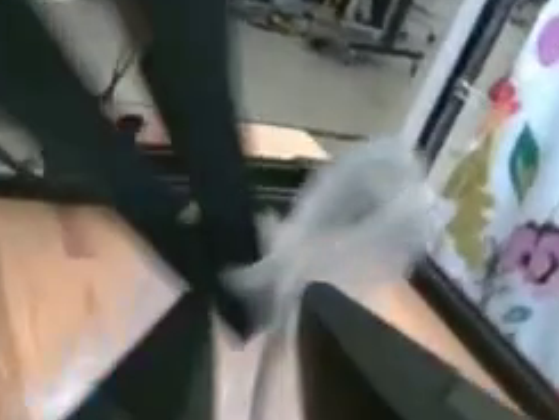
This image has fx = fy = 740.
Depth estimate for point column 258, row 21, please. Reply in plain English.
It's 4.33 meters away.

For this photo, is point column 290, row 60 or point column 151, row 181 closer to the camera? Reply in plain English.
I'd say point column 151, row 181.

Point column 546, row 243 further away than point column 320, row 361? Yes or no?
Yes.

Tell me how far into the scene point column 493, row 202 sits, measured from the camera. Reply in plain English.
Maybe 1.52 meters.

